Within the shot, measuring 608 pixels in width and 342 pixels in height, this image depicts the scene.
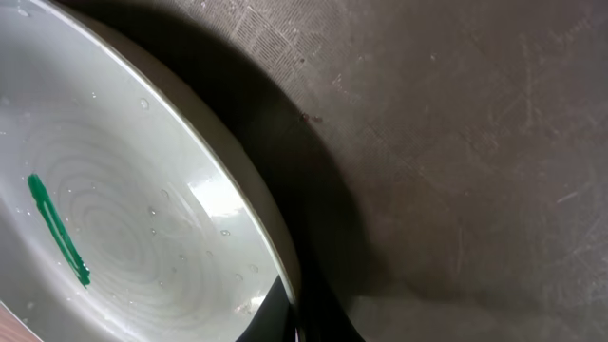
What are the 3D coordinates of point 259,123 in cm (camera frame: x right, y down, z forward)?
(-1.1, -1.2, 8.1)

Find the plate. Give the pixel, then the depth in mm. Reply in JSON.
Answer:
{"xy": [123, 209], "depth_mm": 119}

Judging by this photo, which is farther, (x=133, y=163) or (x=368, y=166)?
(x=133, y=163)

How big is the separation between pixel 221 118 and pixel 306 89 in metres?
0.027

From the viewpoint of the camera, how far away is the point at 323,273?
96 mm

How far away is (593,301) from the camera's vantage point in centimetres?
6.9

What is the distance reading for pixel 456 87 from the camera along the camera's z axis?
6.1cm

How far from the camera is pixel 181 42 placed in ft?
0.260

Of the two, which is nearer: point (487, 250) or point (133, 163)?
point (487, 250)

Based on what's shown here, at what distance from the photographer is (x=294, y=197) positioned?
0.087 m

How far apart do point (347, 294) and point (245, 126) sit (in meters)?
0.060

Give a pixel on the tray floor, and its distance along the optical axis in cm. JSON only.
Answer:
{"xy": [456, 142], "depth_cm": 6.6}

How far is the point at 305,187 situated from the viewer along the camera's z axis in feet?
0.278

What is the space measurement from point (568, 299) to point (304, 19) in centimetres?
8.8

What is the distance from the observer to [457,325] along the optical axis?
8.6cm

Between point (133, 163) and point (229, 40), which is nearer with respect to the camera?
point (229, 40)

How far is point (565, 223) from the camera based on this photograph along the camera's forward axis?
0.211 ft

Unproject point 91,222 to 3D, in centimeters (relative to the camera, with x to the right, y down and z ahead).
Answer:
(-9.2, 2.3, 13.4)

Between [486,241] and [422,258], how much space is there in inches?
0.63
